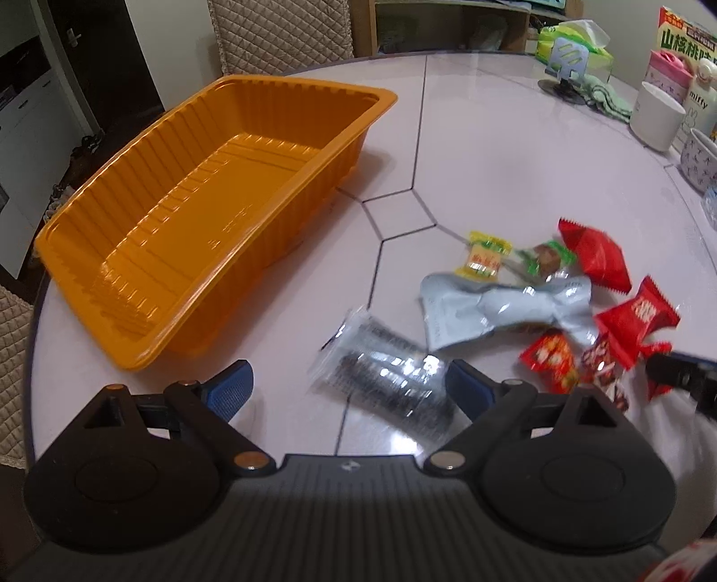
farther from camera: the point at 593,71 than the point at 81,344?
Yes.
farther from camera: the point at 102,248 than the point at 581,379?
Yes.
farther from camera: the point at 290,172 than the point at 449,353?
Yes.
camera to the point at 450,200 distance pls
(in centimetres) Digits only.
26.0
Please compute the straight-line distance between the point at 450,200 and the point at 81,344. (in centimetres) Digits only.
33.3
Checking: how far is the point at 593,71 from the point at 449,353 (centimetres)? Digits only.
60.7
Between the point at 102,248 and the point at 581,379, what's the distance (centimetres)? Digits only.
39.0
